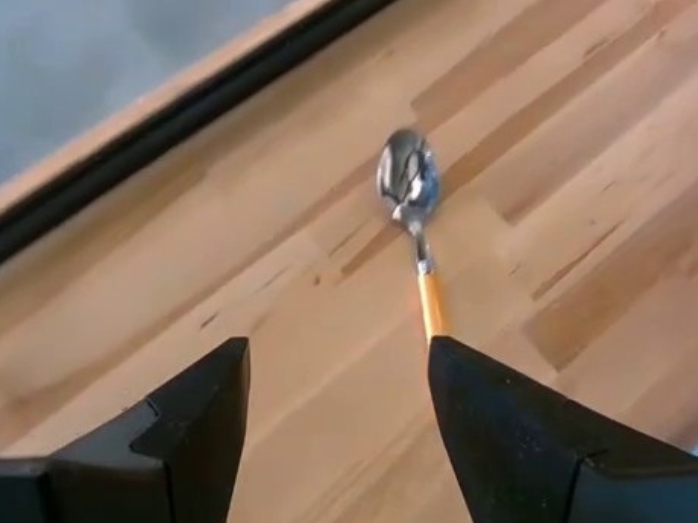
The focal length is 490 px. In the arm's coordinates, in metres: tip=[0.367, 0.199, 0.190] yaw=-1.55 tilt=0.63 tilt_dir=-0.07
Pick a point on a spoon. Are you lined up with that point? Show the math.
Spoon: pixel (407, 175)
Where the gripper would land if lowered straight down: (298, 395)
Error right in the image ~ 0.074 m
Error up in the image ~ 0.142 m
Image right, in the arm's axes = (cos(yaw), sin(yaw)) = (cos(-1.55), sin(-1.55)) = (0.021, -1.000)
Image up, in the arm's axes = (-sin(yaw), cos(yaw)) = (1.000, 0.021)
Move = error right * image right + error up * image up = 0.074 * (0.021, -1.000) + 0.142 * (1.000, 0.021) = (0.144, -0.071) m
Target = tip + move = (0.367, 0.199) + (0.144, -0.071) = (0.511, 0.128) m
Length of the move = sqrt(0.144**2 + (-0.071)**2) = 0.161 m
Lined up (within 0.02 m)? 0.161 >= 0.02, so no
